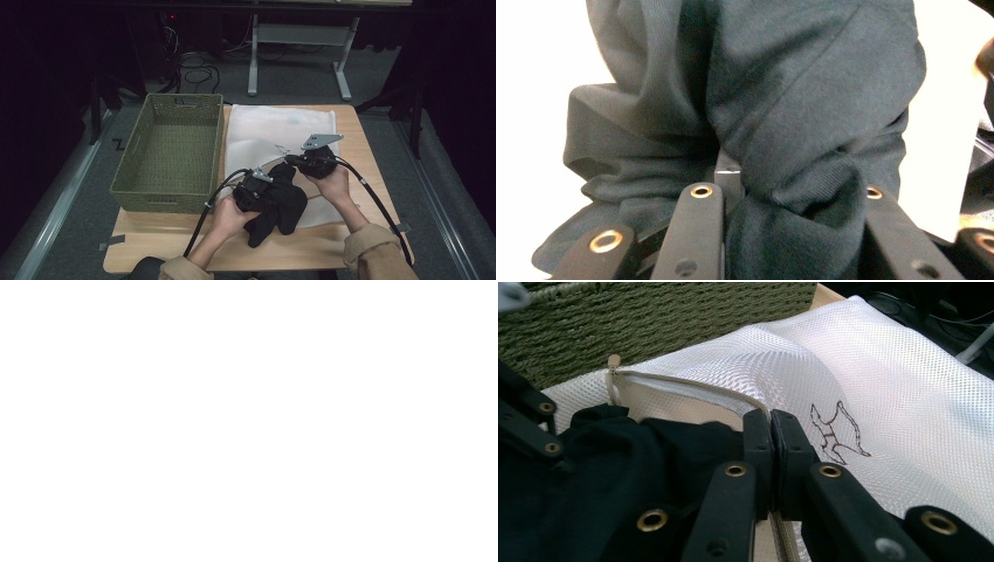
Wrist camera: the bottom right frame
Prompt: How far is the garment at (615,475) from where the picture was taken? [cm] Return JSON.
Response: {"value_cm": 13.7}

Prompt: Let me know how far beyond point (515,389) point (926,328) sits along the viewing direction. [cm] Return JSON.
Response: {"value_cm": 135.8}

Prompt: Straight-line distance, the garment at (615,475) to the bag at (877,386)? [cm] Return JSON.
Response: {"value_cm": 28.9}

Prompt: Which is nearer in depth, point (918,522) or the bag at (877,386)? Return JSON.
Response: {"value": "point (918,522)"}

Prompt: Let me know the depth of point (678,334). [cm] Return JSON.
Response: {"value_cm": 28.4}

